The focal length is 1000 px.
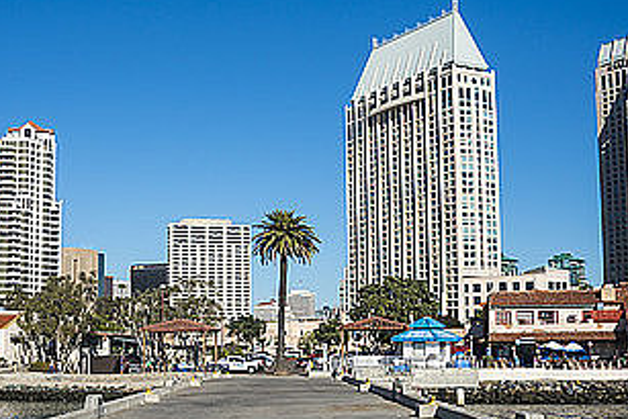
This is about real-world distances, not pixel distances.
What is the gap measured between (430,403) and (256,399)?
14428 mm

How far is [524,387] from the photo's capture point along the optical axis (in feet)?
242

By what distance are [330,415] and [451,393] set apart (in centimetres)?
1734

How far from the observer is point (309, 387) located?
59136mm

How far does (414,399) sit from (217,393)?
17.3 metres

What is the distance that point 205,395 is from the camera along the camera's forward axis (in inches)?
2003

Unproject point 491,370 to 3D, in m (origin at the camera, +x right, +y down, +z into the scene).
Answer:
(13.04, 11.98, 75.28)

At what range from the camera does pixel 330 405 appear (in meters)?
40.2

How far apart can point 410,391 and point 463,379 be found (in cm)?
2084

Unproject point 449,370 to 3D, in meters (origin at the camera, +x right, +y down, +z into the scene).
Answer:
(8.92, 10.79, 67.57)

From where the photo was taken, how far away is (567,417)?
56202 millimetres

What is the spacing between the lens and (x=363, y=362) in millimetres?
78811

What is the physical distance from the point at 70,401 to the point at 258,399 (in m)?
31.3

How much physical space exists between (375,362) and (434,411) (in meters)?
46.0

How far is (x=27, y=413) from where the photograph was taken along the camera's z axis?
63625 millimetres

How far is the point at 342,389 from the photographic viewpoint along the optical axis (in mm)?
56044

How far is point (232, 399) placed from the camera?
46.4 metres

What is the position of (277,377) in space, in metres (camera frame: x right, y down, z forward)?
(-2.88, 13.14, 78.14)
